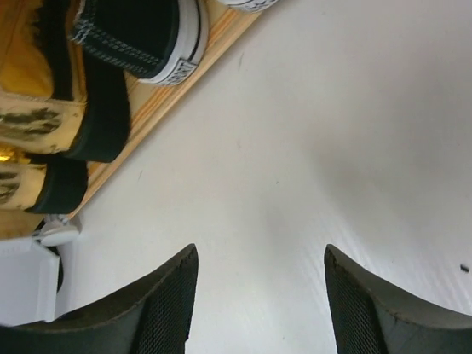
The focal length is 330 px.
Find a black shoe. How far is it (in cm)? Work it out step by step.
Pixel: (155, 38)
Endpoints: (76, 42), (206, 42)
Size in the image = 206 - 76 = 130 px
Physical size ≈ 7.7 cm
Depth = focal length · physical size / size in the image = 330 · 7.7 / 130 = 19.5 cm
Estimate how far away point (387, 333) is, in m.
0.07
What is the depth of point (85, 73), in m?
0.25
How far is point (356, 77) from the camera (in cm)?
18.2
